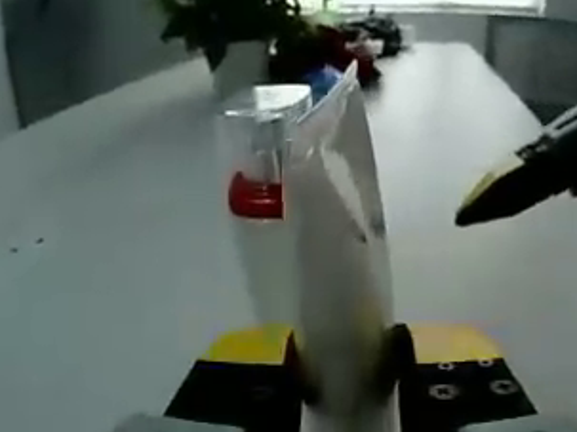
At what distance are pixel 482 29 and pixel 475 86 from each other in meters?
1.330

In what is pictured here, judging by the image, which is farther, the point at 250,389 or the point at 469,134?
the point at 469,134

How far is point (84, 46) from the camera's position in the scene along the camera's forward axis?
240.2 centimetres

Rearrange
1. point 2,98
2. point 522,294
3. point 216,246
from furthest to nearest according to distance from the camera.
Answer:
point 2,98 > point 216,246 > point 522,294

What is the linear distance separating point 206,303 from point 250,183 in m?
0.165

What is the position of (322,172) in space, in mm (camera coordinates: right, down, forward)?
(7, -9, 86)

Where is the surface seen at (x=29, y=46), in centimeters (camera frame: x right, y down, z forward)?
(-210.7, -121.3, 249.9)

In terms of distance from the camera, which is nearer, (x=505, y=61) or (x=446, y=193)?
(x=446, y=193)

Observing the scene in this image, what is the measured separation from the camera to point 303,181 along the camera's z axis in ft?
0.287

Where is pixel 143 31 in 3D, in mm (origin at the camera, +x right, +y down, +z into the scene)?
(-958, -1129, 2258)

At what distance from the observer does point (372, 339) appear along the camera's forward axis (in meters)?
0.102

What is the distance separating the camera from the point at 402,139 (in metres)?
0.555

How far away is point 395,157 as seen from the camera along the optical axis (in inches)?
19.90

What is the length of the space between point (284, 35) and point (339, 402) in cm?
85.7

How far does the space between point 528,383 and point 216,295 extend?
231mm

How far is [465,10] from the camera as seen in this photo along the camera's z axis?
175.7 cm

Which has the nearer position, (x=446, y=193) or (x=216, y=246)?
(x=216, y=246)

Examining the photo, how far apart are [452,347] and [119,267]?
329 mm

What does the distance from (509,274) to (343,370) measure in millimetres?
238

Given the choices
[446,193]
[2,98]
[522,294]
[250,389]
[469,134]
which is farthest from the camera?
[2,98]

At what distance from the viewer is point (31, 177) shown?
572mm

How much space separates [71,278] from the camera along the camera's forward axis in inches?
13.34

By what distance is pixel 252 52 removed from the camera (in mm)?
805
